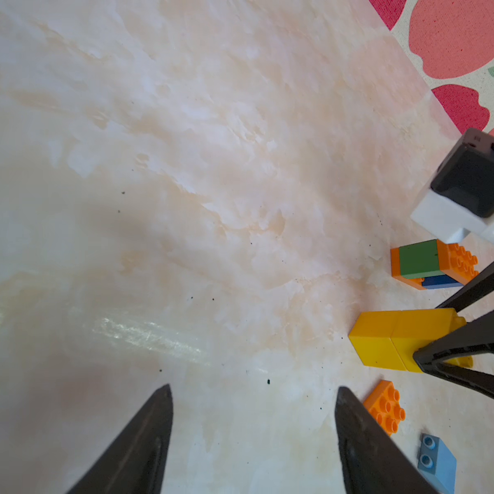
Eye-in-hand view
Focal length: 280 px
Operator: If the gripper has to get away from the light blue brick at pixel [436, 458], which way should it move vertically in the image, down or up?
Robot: up
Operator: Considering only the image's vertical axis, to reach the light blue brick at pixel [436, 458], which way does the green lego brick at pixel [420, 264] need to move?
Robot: down
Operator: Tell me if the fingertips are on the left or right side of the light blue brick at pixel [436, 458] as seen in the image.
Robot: left
